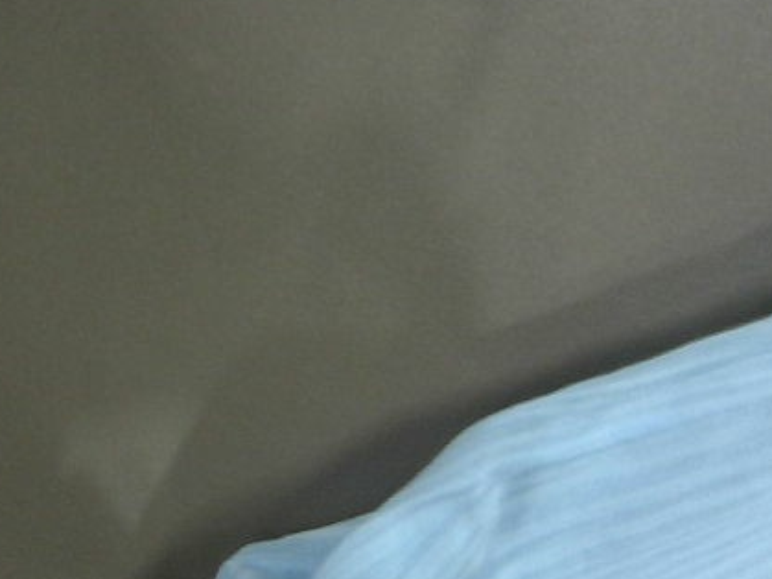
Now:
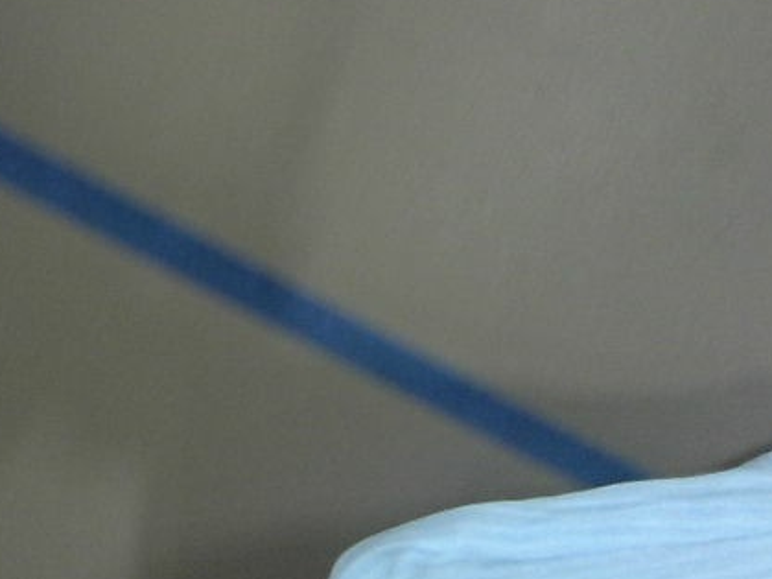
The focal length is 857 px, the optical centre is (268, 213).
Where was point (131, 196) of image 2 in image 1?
out of view
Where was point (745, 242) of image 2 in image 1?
out of view
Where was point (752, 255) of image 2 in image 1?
out of view
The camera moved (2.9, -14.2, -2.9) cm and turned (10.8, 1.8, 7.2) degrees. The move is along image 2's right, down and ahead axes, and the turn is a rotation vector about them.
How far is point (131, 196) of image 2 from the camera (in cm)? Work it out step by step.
Same point in image 1: out of view, so can't triangulate
Estimated depth ~ 18.8 cm
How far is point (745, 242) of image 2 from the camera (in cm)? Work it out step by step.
Same point in image 1: out of view, so can't triangulate
Estimated depth ~ 22.4 cm
